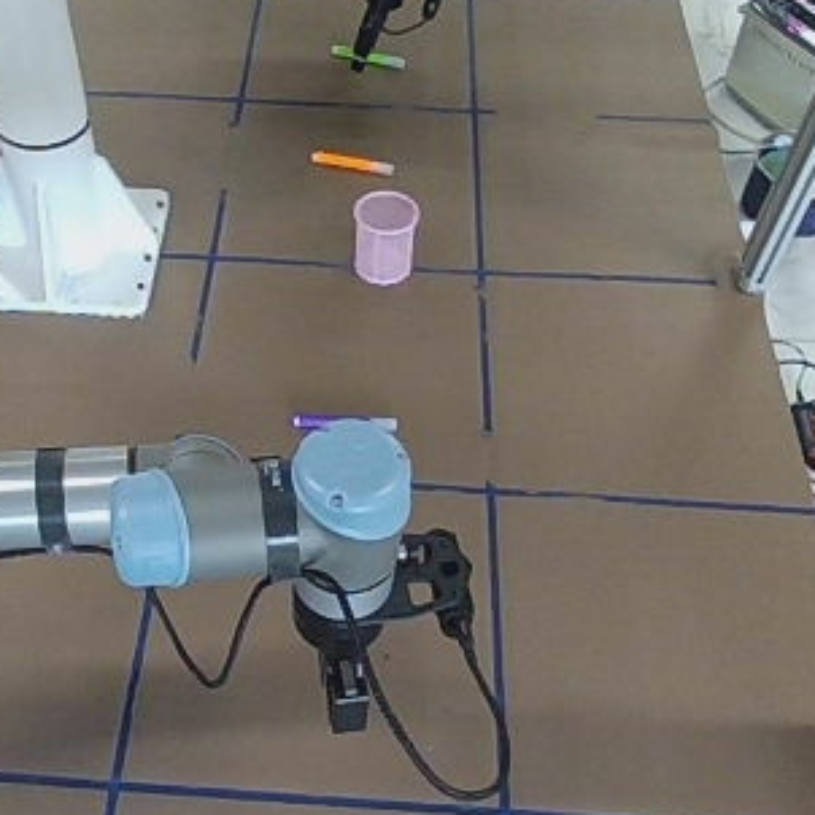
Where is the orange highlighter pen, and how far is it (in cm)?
(322, 157), 161.2 cm
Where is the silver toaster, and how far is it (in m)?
(786, 33), 1.770 m
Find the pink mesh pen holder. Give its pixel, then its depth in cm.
(384, 241), 141.7 cm
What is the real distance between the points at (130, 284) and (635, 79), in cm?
100.5
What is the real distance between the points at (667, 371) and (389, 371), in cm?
37.9
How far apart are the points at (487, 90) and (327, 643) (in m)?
1.31
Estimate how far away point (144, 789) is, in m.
1.02
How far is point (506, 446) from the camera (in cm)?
128.1
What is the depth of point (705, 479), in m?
1.25
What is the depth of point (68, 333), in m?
1.40
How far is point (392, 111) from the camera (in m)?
1.70
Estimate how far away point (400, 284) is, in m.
1.45
